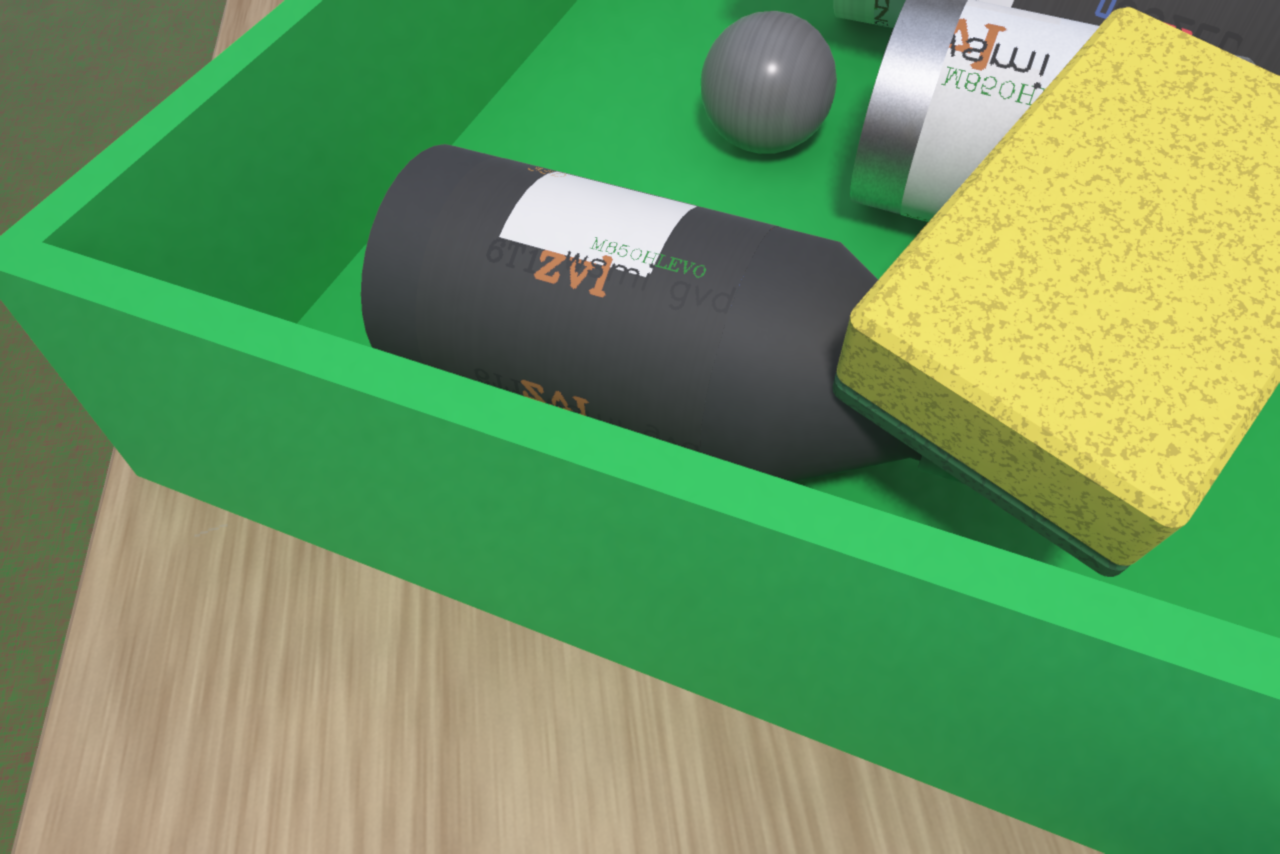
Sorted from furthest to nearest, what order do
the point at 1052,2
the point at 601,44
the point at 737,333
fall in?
the point at 601,44, the point at 1052,2, the point at 737,333

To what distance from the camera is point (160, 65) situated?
1.826 m

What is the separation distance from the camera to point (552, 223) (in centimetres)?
21.5

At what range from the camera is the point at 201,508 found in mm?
246

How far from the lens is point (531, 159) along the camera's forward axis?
12.76 inches

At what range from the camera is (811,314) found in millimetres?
199

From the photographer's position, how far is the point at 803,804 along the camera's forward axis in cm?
19.7

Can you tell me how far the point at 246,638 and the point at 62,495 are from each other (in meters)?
1.190

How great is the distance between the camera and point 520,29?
1.150 feet

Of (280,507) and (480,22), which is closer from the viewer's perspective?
(280,507)

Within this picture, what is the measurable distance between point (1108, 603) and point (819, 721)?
0.073 m

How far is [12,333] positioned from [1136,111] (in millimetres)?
1580

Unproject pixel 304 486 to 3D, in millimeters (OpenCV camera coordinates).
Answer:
(-73, 13, 213)

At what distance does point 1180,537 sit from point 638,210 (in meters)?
0.148

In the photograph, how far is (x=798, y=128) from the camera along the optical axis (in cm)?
30.0

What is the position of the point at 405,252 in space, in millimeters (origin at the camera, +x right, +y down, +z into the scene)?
(-53, -40, 221)

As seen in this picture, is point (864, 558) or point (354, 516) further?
point (354, 516)
